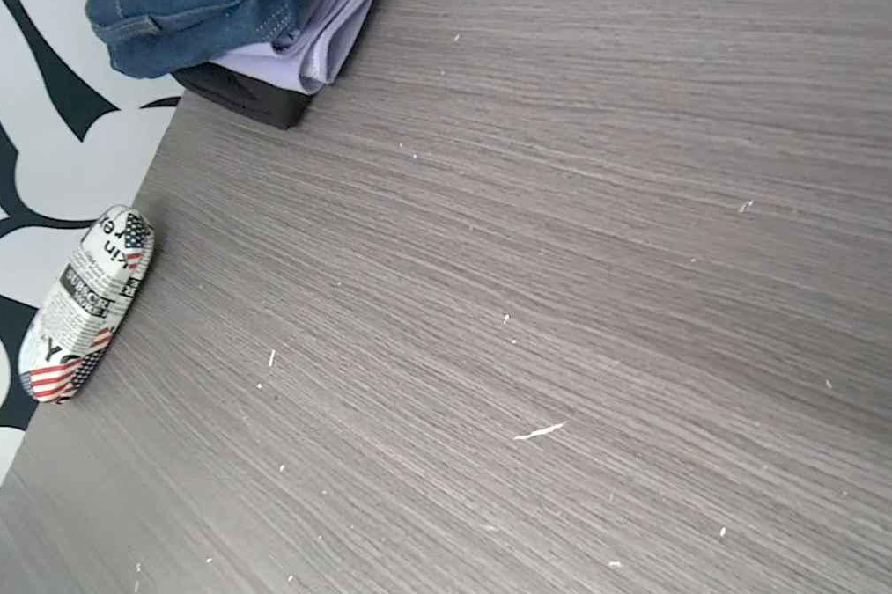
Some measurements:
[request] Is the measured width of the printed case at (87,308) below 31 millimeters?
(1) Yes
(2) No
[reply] 2
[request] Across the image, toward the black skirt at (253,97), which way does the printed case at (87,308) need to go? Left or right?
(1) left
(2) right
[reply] 2
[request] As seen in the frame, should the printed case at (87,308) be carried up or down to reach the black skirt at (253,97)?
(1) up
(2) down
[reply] 1
